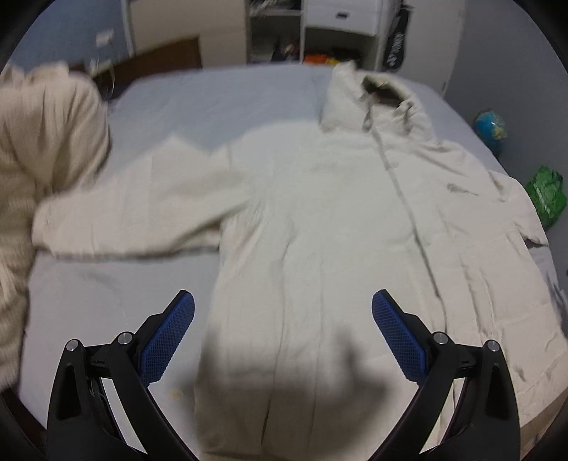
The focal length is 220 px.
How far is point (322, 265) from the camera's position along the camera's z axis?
0.210 meters

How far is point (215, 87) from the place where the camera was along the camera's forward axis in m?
0.608

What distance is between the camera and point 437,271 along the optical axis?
209mm

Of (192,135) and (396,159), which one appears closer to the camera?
(396,159)

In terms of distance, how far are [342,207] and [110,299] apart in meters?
0.319

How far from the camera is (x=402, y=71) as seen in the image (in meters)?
1.381

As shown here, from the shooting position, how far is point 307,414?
0.404ft

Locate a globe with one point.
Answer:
(489, 124)

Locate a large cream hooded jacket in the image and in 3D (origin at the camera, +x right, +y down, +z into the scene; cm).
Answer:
(319, 220), at (4.1, -1.4, 25.0)

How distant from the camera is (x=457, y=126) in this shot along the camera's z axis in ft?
1.694

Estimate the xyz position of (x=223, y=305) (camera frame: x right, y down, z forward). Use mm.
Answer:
(-51, 61, 173)

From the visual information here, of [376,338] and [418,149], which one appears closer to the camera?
[376,338]

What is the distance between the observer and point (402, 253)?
9.01 inches

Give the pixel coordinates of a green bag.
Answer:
(545, 189)

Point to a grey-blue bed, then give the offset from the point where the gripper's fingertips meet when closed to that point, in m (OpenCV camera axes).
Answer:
(106, 301), offset (-0.226, 0.053, 0.069)

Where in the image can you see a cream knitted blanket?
(38, 152)

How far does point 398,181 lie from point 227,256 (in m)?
0.268

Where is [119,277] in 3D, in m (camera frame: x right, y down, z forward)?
(-0.213, 0.058, 0.219)

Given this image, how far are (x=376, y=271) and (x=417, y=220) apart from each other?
0.111 meters

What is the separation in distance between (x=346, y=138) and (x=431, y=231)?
212 mm

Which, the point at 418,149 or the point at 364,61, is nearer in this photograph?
the point at 418,149

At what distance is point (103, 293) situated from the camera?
20.5 cm
